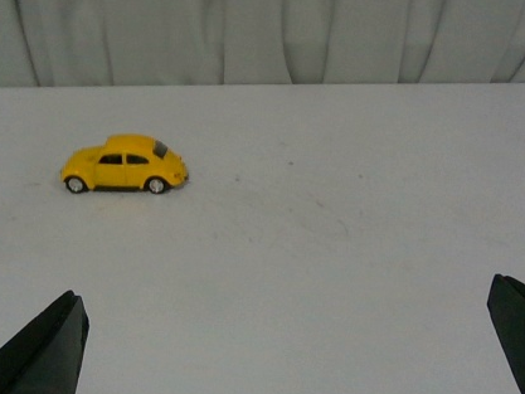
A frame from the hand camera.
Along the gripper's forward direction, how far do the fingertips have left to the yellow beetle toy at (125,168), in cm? 32.3 cm
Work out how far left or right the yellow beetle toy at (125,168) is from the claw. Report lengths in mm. 99 mm left
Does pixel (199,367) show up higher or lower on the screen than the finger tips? lower
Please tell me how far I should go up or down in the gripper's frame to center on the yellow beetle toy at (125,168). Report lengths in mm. 146 mm down
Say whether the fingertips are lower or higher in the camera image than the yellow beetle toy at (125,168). lower
